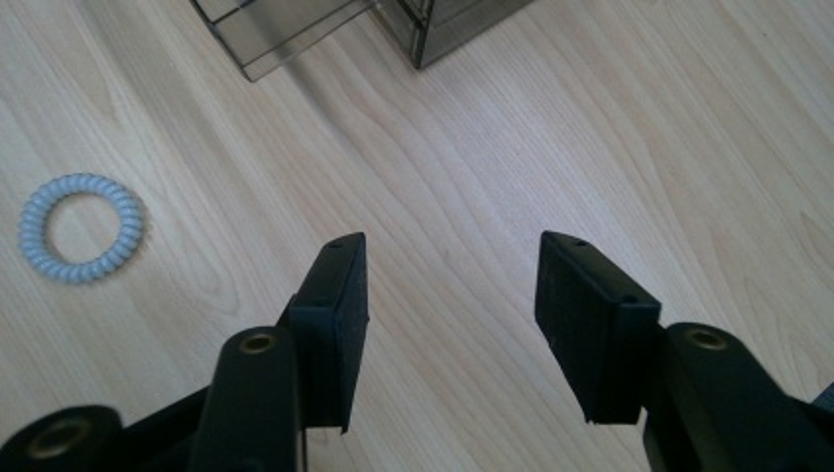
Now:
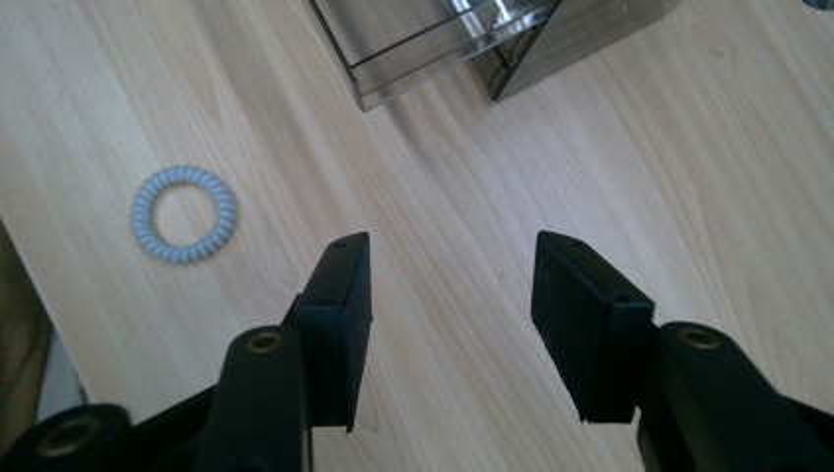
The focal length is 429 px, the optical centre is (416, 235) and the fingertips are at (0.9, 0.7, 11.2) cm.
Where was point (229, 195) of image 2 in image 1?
[133, 201]
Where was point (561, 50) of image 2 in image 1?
[478, 2]
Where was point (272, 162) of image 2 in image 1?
[180, 160]
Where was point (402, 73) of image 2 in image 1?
[297, 30]
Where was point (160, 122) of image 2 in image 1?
[47, 130]
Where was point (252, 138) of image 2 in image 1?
[155, 137]
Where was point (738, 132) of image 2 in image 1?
[681, 77]
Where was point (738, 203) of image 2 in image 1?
[691, 151]
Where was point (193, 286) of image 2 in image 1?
[101, 305]
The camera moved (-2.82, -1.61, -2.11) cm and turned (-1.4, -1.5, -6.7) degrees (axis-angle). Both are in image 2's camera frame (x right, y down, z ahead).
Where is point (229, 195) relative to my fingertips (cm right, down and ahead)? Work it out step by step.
In image 1: (133, 201)
Lens distortion: small
With the camera's turn undone = (133, 201) rotated by (1.4, 1.5, 6.7) degrees = (154, 159)
Disparity in x = 154 − 229 = -75 px
Pixels from centre = 154 − 416 = -262 px
Depth = (focal length × move right − pixels from centre × move ahead) ÷ disparity = (429 × (-2.82) − (-262) × (-2.11)) ÷ (-75) = (-1209.78 − 552.82) ÷ (-75) = -1762.6 ÷ (-75) = 23.5 cm
Right of the camera = (x − centre x) × depth ÷ focal length = (229 − 416) × 23.5 ÷ 429 = -10.2 cm
Down from the camera = (y − centre y) × depth ÷ focal length = (195 − 235) × 23.5 ÷ 429 = -2.2 cm
Offset = (right, down, depth) − fingertips = (-10.2, -2.2, 23.5) − (0.9, 0.7, 11.2) = (-11.1, -2.9, 12.3) cm
Would closing now pinch that exact spot? no
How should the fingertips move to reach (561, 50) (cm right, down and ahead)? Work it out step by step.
In image 1: (478, 2)
Lens distortion: small
With the camera's turn undone = (478, 2) rotated by (1.4, 1.5, 6.7) degrees = (518, -3)
Disparity in y = -3 − 50 = -53 px
Pixels from centre = -3 − 235 = -238 px
Depth = (focal length × move down − pixels from centre × move ahead) ÷ disparity = (429 × (-1.61) − (-238) × (-2.11)) ÷ (-53) = (-690.69 − 502.18) ÷ (-53) = -1192.87 ÷ (-53) = 22.5 cm
Right of the camera = (x − centre x) × depth ÷ focal length = (561 − 416) × 22.5 ÷ 429 = 7.6 cm
Down from the camera = (y − centre y) × depth ÷ focal length = (50 − 235) × 22.5 ÷ 429 = -9.7 cm
Offset = (right, down, depth) − fingertips = (7.6, -9.7, 22.5) − (0.9, 0.7, 11.2) = (6.7, -10.4, 11.3) cm
Would closing now pinch that exact spot? no
